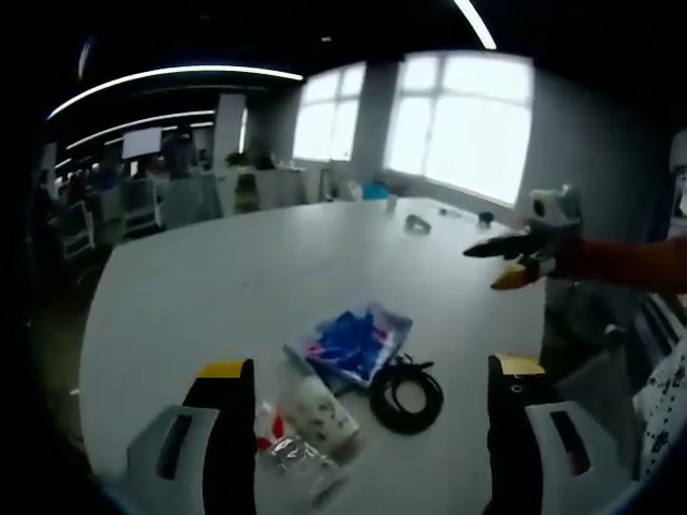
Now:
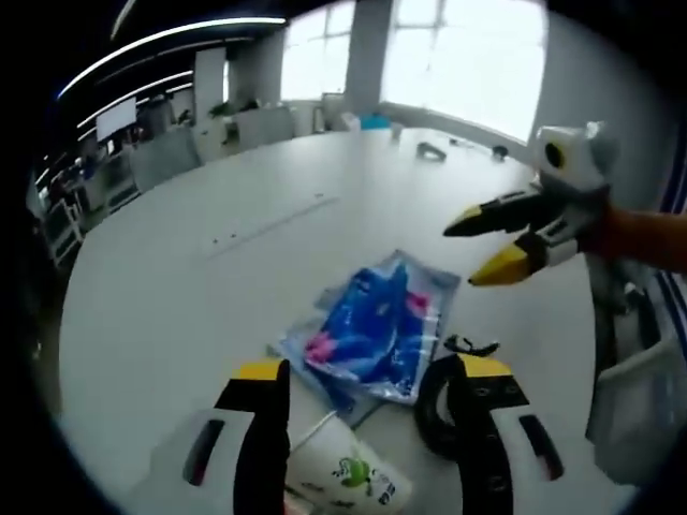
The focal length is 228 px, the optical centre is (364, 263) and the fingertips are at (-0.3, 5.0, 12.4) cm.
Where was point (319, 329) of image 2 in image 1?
[316, 341]
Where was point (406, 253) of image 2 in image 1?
[379, 304]
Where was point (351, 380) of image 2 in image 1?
[332, 365]
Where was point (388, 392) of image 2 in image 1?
[353, 376]
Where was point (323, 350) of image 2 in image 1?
[317, 351]
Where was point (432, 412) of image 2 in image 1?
[382, 397]
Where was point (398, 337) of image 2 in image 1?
[363, 349]
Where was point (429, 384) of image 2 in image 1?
[380, 379]
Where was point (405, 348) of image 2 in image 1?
[367, 357]
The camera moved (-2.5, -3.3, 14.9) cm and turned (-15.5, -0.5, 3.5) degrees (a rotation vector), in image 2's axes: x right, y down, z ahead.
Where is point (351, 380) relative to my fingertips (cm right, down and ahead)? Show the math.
Same point in image 1: (332, 365)
Lens distortion: small
With the camera's turn undone = (332, 365) rotated by (15.5, 0.5, -3.5) degrees = (340, 299)
Shift in y = 299 - 380 = -81 px
Pixels from centre = 299 - 263 = 36 px
Depth = (focal length * move down - pixels from centre * move ahead) / shift = (228 * (-3.3) - 36 * 14.9) / (-81) = (-752.4 - 536.4) / (-81) = -1288.8 / (-81) = 15.9 cm
Right of the camera ≈ -1.0 cm
Down from the camera ≈ 9.0 cm
Offset = (right, down, depth) - fingertips = (-1.0, 9.0, 15.9) - (-0.3, 5.0, 12.4) = (-0.7, 4.0, 3.5) cm
Between the fingers? no
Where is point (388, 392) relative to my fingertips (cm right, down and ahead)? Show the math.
Same point in image 1: (353, 376)
Lens distortion: large, but it mostly cancels out here
With the camera's turn undone = (353, 376) rotated by (15.5, 0.5, -3.5) degrees = (360, 307)
Shift in y = 307 - 392 = -85 px
Pixels from centre = 307 - 263 = 44 px
Depth = (focal length * move down - pixels from centre * move ahead) / shift = (228 * (-3.3) - 44 * 14.9) / (-85) = (-752.4 - 655.6) / (-85) = -1408 / (-85) = 16.6 cm
Right of the camera ≈ 1.9 cm
Down from the camera ≈ 10.6 cm
Offset = (right, down, depth) - fingertips = (1.9, 10.6, 16.6) - (-0.3, 5.0, 12.4) = (2.2, 5.6, 4.2) cm
Between the fingers? no
